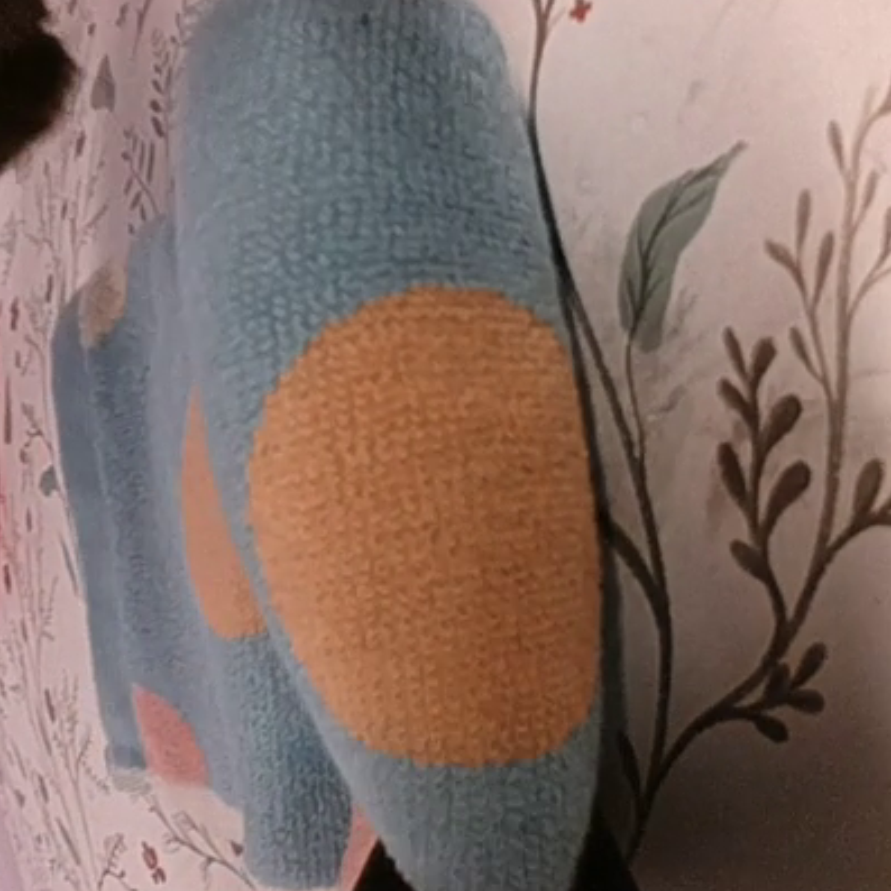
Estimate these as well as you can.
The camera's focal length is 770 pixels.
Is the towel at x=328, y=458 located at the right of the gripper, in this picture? nope
